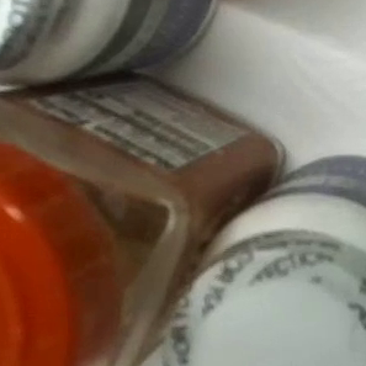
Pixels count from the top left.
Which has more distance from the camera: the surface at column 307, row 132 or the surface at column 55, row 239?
The surface at column 307, row 132

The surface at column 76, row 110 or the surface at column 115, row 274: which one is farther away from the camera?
The surface at column 76, row 110

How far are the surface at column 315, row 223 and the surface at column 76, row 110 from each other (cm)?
4.8 cm

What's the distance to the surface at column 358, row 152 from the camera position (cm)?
21.7 cm

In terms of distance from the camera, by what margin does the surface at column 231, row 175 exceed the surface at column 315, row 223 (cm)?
3.4 cm

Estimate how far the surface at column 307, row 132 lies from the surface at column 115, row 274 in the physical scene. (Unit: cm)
9.2 cm

